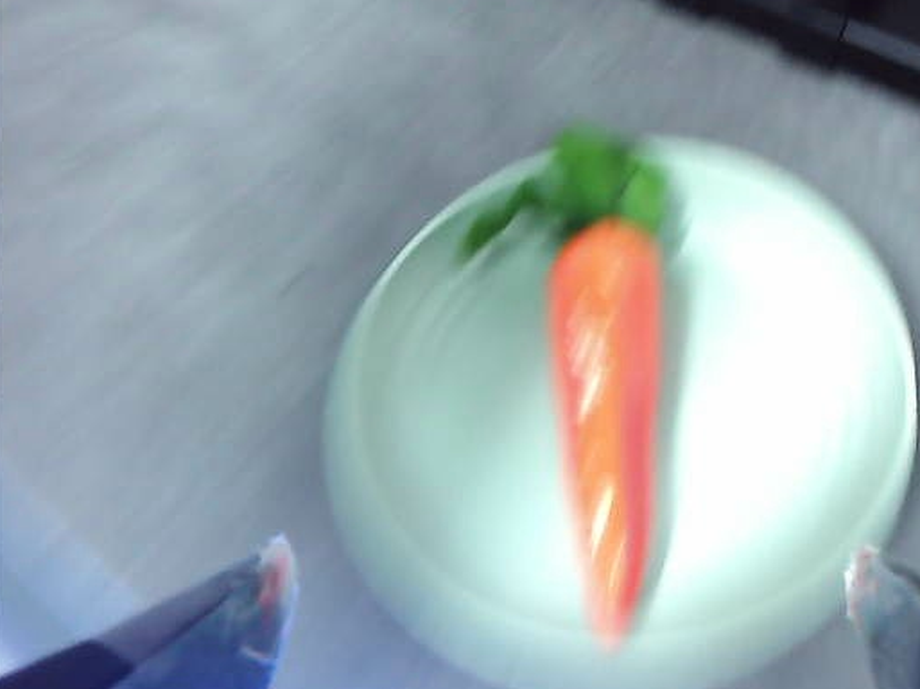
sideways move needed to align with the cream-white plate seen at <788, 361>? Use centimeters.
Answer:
Should be 7.6 cm right.
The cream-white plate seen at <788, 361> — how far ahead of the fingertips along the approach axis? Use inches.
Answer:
6.4 in along the approach axis.
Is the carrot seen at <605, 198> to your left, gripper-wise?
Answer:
No
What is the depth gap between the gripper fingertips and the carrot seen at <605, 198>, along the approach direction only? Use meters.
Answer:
Around 0.179 m forward.
